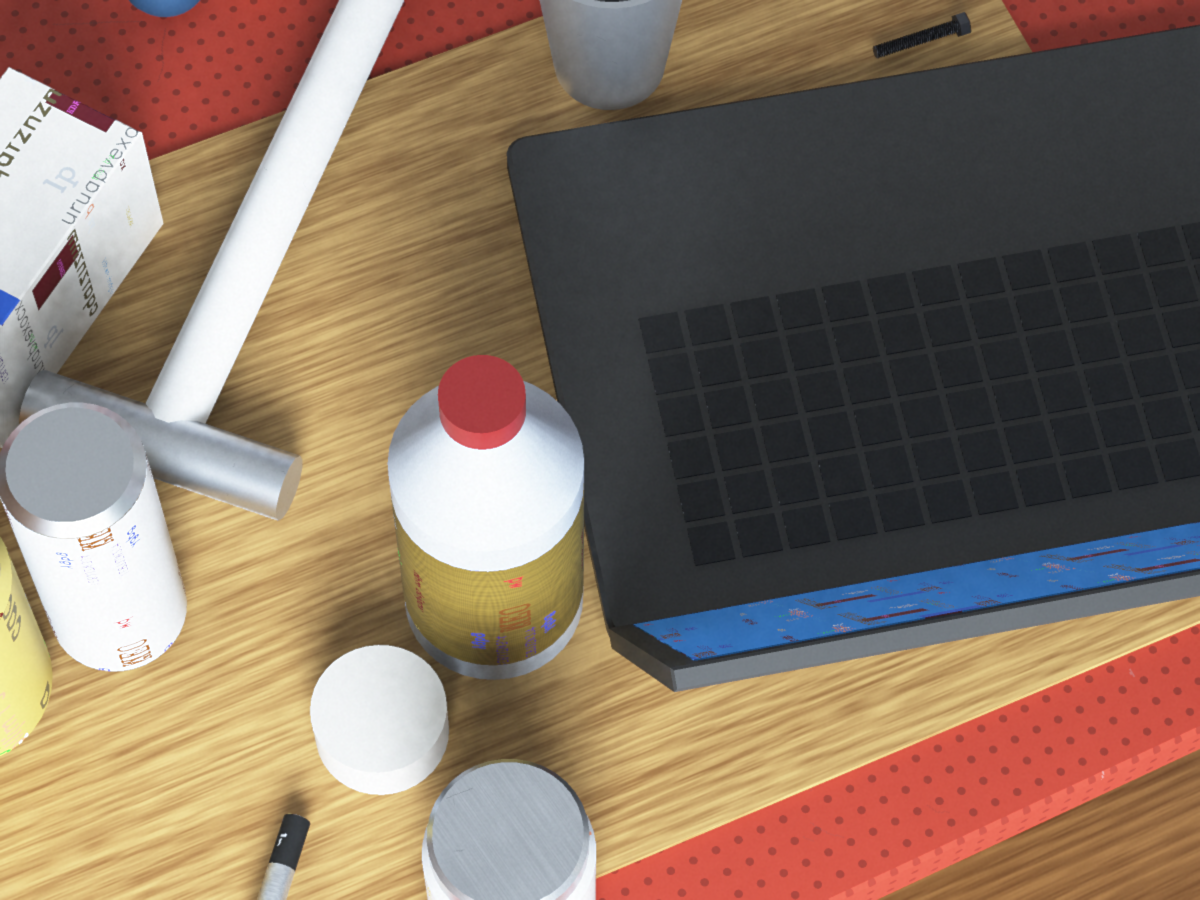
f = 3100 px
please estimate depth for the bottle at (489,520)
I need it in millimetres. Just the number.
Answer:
1084
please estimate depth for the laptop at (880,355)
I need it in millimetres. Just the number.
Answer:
1250
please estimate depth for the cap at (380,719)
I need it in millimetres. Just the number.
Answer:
1167
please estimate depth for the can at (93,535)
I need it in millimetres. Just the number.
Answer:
1086
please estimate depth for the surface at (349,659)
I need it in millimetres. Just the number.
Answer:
1178
